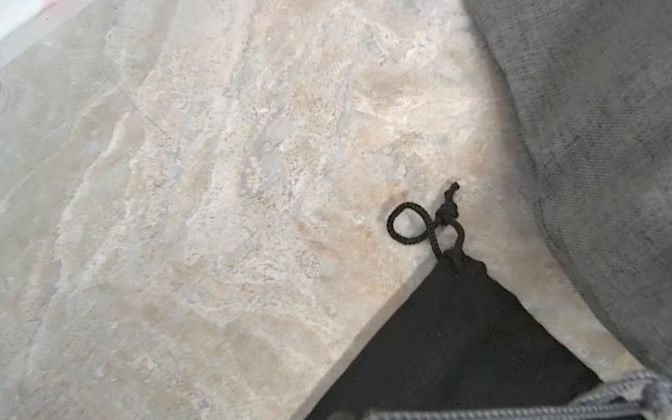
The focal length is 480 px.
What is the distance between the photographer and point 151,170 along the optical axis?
27.0 centimetres

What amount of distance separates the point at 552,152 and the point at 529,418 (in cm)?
10.8

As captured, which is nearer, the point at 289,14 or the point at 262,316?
the point at 262,316

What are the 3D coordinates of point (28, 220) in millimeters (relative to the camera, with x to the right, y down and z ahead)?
(-165, 4, 270)

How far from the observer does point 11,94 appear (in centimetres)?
29.6

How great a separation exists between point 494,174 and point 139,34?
229 mm

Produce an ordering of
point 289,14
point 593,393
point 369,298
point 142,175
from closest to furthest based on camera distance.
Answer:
point 593,393
point 369,298
point 142,175
point 289,14

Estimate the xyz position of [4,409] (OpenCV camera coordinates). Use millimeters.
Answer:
(-153, 85, 241)

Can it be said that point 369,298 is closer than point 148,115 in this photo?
Yes

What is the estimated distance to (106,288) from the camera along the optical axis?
0.253 meters

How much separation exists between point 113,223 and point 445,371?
18.2 centimetres

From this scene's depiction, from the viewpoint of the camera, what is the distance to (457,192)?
0.806 feet

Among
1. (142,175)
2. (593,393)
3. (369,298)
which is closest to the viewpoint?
(593,393)

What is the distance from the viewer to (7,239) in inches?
10.55

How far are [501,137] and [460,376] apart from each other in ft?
0.377

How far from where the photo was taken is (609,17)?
0.224 metres

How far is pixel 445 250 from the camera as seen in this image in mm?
228

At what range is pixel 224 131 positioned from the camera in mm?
272

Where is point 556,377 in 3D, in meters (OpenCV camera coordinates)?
(0.094, 0.066, 0.207)

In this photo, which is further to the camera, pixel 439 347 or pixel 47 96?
pixel 47 96

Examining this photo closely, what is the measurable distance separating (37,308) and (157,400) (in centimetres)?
7.9

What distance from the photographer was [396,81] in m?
0.269

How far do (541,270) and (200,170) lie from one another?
0.597ft
